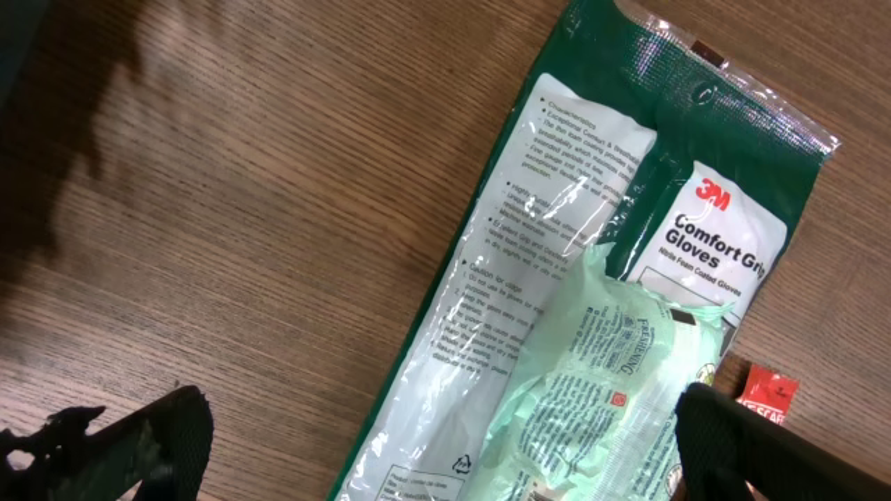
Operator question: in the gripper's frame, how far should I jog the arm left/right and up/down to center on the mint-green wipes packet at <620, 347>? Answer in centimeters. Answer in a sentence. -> Move the gripper 5.7 cm to the right and 2.1 cm down.
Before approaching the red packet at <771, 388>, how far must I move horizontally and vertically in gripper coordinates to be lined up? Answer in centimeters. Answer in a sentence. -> The in-plane displacement from the gripper axis to the red packet at <771, 388> amounts to 14.6 cm to the right and 7.2 cm down.
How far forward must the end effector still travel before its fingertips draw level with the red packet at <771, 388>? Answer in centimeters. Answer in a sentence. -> It's 8.3 cm.
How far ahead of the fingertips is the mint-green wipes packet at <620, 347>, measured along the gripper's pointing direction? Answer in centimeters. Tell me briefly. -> Approximately 4.8 cm.
